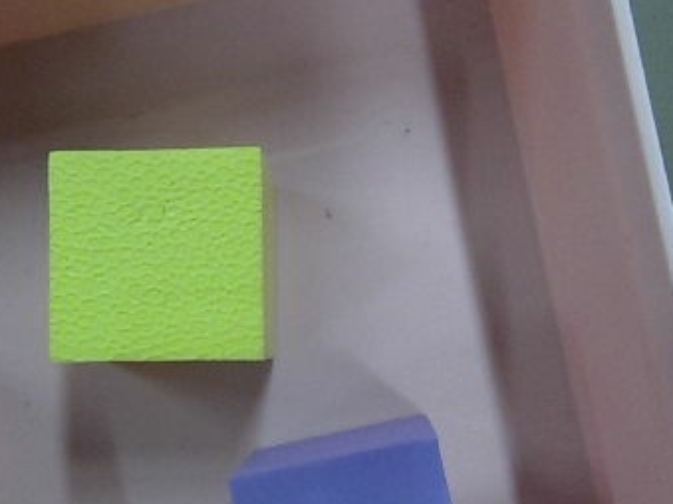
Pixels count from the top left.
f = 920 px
What's the length of the vector from the spot at (92, 171) to the spot at (594, 300), in m? Reply in plain English.
=> The actual distance between the spot at (92, 171) and the spot at (594, 300) is close to 0.153m.
What distance separates the spot at (92, 171) from the camera, in m? Reply in plain English.
=> The distance from the camera to the spot at (92, 171) is 0.261m.
The spot at (34, 225) is it farther from camera than the spot at (594, 300)?
=> Yes.
